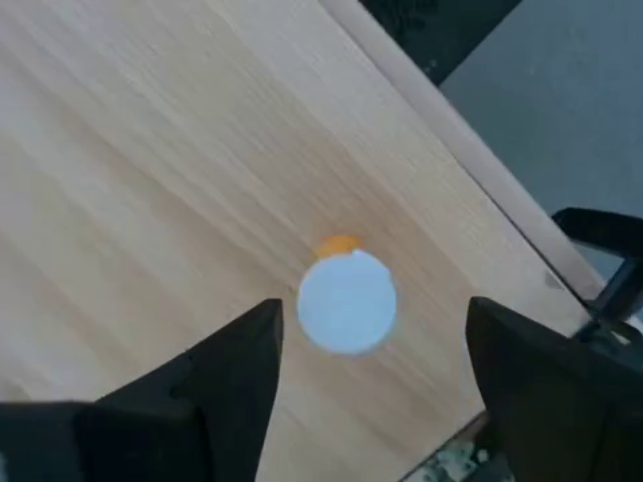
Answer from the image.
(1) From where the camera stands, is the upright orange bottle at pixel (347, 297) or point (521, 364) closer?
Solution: Point (521, 364).
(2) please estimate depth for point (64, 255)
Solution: 171 mm.
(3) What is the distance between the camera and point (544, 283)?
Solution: 170 mm.
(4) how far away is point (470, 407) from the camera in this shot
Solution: 181 mm.
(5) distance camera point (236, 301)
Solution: 174 mm.
